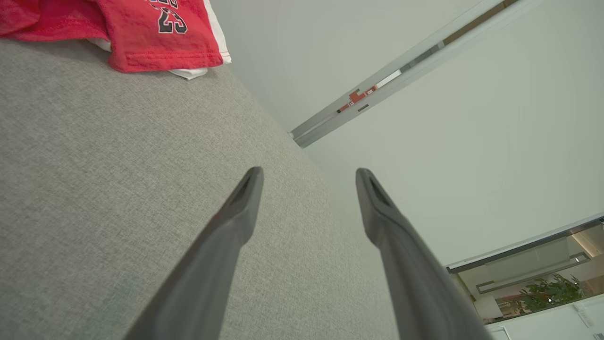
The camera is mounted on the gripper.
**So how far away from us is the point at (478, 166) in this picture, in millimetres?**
808

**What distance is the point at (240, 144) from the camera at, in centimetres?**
30.1

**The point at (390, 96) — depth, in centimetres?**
69.4

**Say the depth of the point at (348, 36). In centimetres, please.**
62.0

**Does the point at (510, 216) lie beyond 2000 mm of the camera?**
No

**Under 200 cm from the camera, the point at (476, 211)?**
Yes

